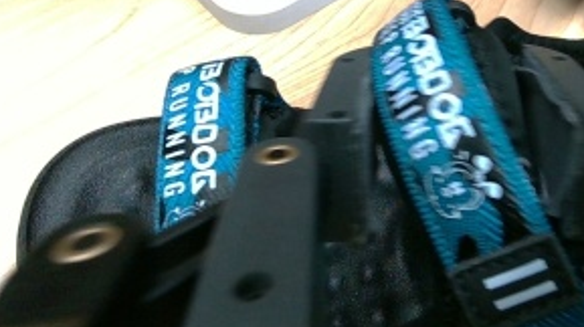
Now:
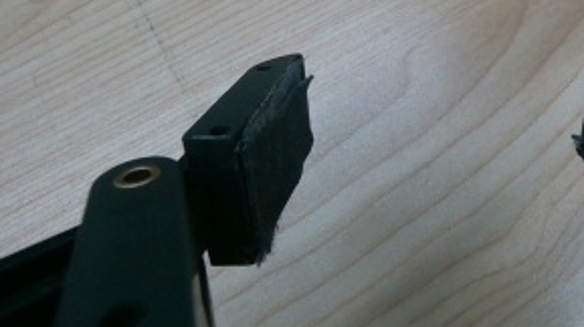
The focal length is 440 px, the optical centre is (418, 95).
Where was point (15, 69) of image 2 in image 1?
out of view
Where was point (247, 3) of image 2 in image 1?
out of view
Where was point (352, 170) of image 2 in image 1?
out of view
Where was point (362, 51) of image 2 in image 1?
hidden
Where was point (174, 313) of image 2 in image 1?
on the gripper
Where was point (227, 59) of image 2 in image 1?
out of view
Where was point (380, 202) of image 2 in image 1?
out of view
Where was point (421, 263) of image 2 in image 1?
out of view
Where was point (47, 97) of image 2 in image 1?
out of view
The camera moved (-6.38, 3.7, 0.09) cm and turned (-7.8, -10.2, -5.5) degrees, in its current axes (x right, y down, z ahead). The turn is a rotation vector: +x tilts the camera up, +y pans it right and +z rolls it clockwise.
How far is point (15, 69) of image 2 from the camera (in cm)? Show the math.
Match in image 1: out of view, so can't triangulate
Estimated depth: about 14.9 cm
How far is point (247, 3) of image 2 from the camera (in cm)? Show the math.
Match in image 1: out of view, so can't triangulate
Estimated depth: about 16.1 cm
